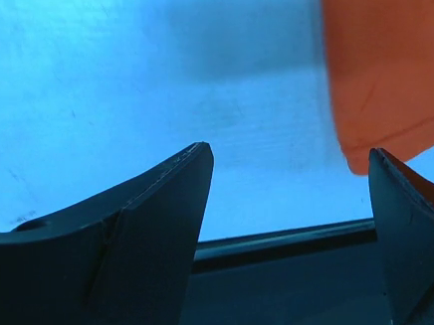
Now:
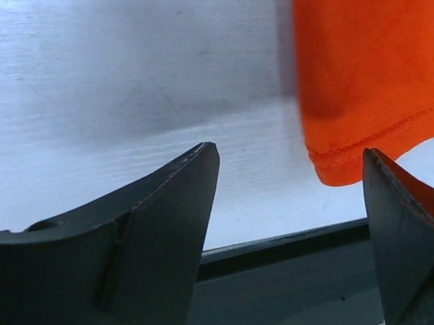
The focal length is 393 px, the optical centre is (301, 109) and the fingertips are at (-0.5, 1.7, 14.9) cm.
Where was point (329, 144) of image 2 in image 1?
[358, 139]
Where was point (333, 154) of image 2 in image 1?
[362, 148]
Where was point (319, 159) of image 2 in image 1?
[350, 152]
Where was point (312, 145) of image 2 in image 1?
[343, 140]
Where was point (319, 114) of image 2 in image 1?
[347, 112]
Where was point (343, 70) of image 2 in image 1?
[367, 74]
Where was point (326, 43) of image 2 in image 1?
[352, 53]
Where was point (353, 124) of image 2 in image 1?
[378, 122]
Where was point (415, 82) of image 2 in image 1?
[431, 88]
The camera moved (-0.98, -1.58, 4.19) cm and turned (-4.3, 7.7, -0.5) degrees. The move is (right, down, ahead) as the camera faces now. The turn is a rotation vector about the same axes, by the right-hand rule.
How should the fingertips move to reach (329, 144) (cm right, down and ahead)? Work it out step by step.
Match in image 1: (358, 139)
Lens distortion: small
Without the rotation = (358, 139) rotated by (4.3, -7.7, 0.5) degrees = (305, 110)
Parallax in y = 110 - 144 = -34 px
Pixels from centre = 110 - 109 = 1 px
Depth = (focal length * move down - pixels from centre * move ahead) / parallax = (393 * (-1.58) - 1 * 4.19) / (-34) = (-620.94 - 4.19) / (-34) = -625.13 / (-34) = 18.4 cm
Right of the camera = (x - centre x) * depth / focal length = (329 - 301) * 18.4 / 393 = 1.3 cm
Down from the camera = (y - centre y) * depth / focal length = (144 - 109) * 18.4 / 393 = 1.6 cm
Offset = (right, down, depth) - fingertips = (1.3, 1.6, 18.4) - (-0.5, 1.7, 14.9) = (1.8, -0.1, 3.5) cm
Between the fingers? no
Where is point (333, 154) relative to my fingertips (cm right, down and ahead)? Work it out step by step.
Match in image 1: (362, 148)
Lens distortion: small
Without the rotation = (362, 148) rotated by (4.3, -7.7, 0.5) degrees = (308, 118)
Parallax in y = 118 - 154 = -36 px
Pixels from centre = 118 - 109 = 9 px
Depth = (focal length * move down - pixels from centre * move ahead) / parallax = (393 * (-1.58) - 9 * 4.19) / (-36) = (-620.94 - 37.71) / (-36) = -658.65 / (-36) = 18.3 cm
Right of the camera = (x - centre x) * depth / focal length = (333 - 301) * 18.3 / 393 = 1.5 cm
Down from the camera = (y - centre y) * depth / focal length = (154 - 109) * 18.3 / 393 = 2.1 cm
Offset = (right, down, depth) - fingertips = (1.5, 2.1, 18.3) - (-0.5, 1.7, 14.9) = (2.0, 0.4, 3.4) cm
Between the fingers? no
